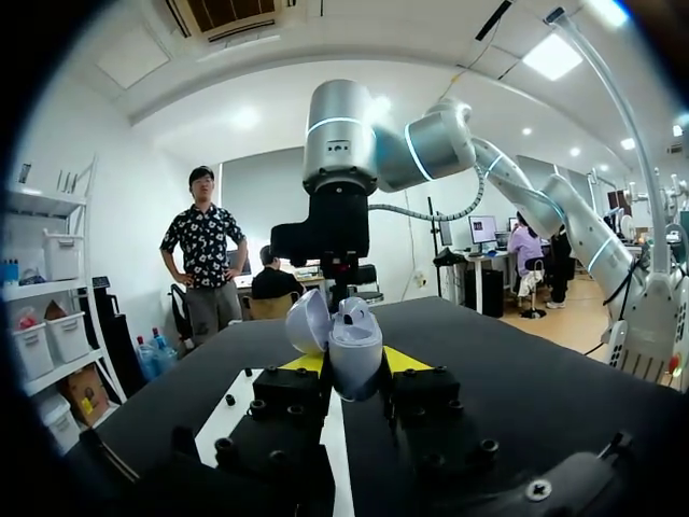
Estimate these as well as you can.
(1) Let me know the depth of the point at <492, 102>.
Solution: The camera is 168.5 centimeters from the point at <492, 102>.
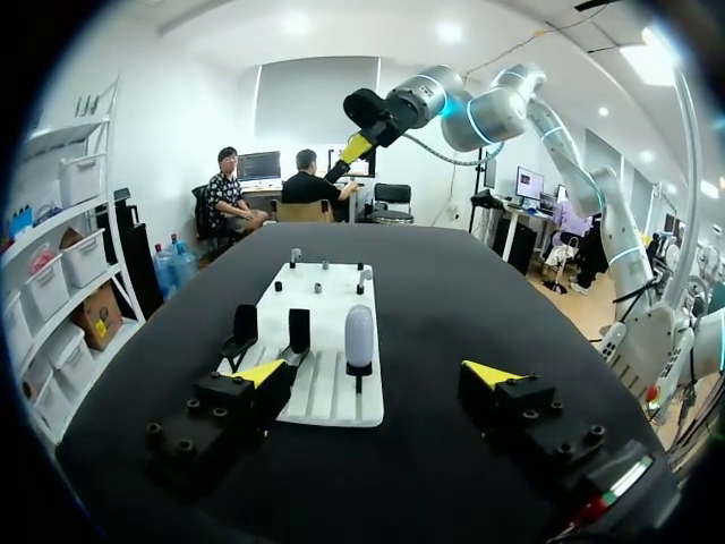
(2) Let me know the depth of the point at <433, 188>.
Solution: The camera is 280.1 centimeters from the point at <433, 188>.
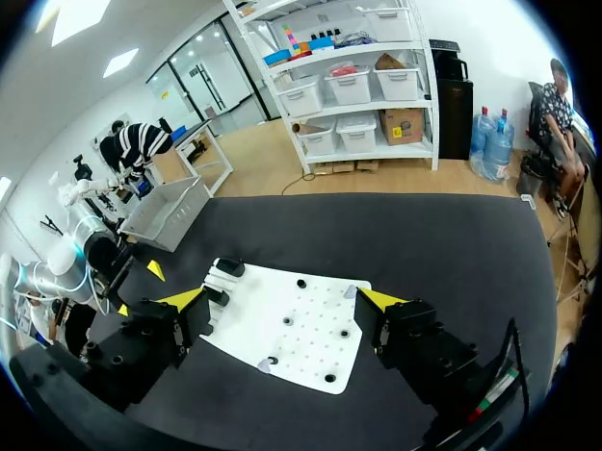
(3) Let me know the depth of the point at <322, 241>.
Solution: The camera is 34.5 centimeters from the point at <322, 241>.
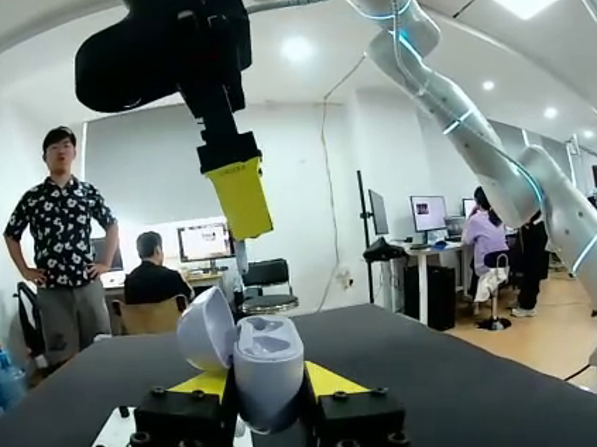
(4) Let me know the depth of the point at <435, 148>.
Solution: The camera is 314.4 centimeters from the point at <435, 148>.
